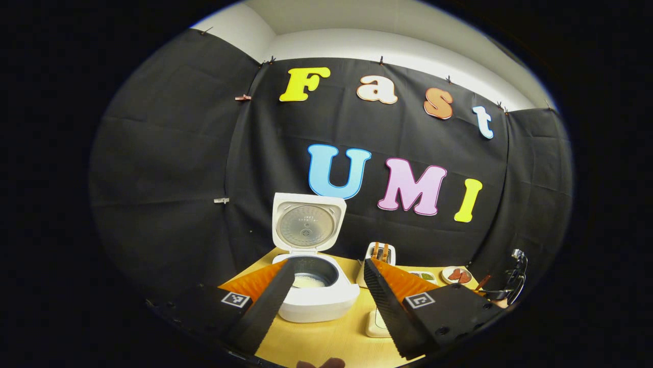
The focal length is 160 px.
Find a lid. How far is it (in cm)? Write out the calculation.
Position in the image: (307, 213)
Edge pixels: (272, 221), (341, 226)
Size in the image = sqrt((341 - 272)^2 + (226 - 221)^2) = 69 px
Actual size: about 23.9 cm
Depth = focal length * actual size / size in the image = 160 * 23.9 / 69 = 55.4 cm
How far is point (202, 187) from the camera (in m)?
0.72
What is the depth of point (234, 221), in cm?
92.7
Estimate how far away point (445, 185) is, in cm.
73.0
